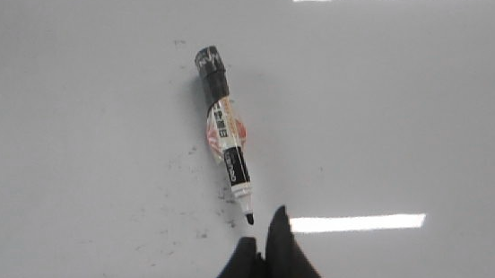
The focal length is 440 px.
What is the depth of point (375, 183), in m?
0.34
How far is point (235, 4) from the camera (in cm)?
36.8
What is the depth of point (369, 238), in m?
0.34
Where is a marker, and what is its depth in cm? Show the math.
Pixel: (209, 64)
Endpoints: (205, 48), (243, 211)
Apparent size = sqrt((243 - 205)^2 + (211 - 48)^2) = 167 px
Physical size: about 12.5 cm
Distance from the camera = focal length * physical size / apparent size = 440 * 12.5 / 167 = 32.9 cm
